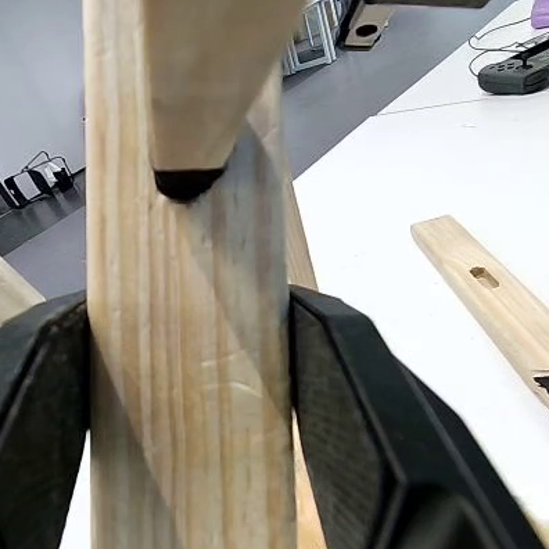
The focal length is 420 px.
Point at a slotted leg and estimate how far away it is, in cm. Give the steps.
Position in the image: (506, 307)
Edges: (496, 346), (544, 304)
Size in the image = √((544 − 496)² + (346 − 304)²) = 64 px
Physical size ≈ 4.7 cm
Depth = focal length × physical size ÷ size in the image = 420 × 4.7 ÷ 64 = 30.8 cm
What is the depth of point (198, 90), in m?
0.06
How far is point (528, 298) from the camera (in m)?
0.31
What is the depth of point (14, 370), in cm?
6.3
